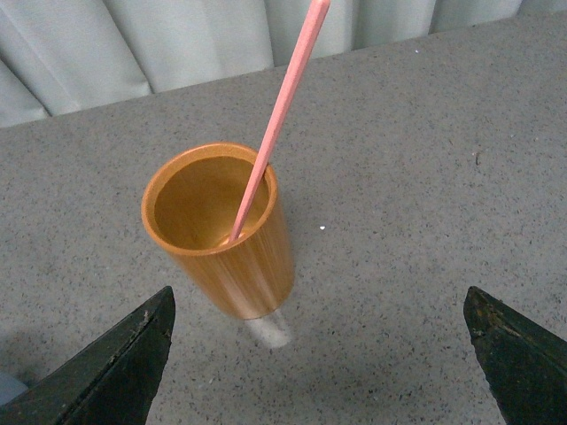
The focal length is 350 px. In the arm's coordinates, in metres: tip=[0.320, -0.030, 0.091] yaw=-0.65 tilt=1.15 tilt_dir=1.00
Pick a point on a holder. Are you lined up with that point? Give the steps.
Holder: at (221, 229)
Spot straight below the gripper: (332, 401)
Gap right in the picture ≈ -0.079 m
Gap up in the picture ≈ 0.115 m
Picture right, in the arm's axes = (cos(yaw), sin(yaw)) = (cos(-0.65), sin(-0.65)) = (0.796, -0.605)
Picture up, in the arm's axes = (-sin(yaw), cos(yaw)) = (0.605, 0.796)
Move = gap right * picture right + gap up * picture up = -0.079 * (0.796, -0.605) + 0.115 * (0.605, 0.796) = (0.007, 0.139) m
Target = tip + move = (0.320, -0.030) + (0.007, 0.139) = (0.327, 0.109) m
Distance to move = sqrt(0.007^2 + 0.139^2) = 0.139 m
Lined up (within 0.02 m)? 0.139 >= 0.02, so no
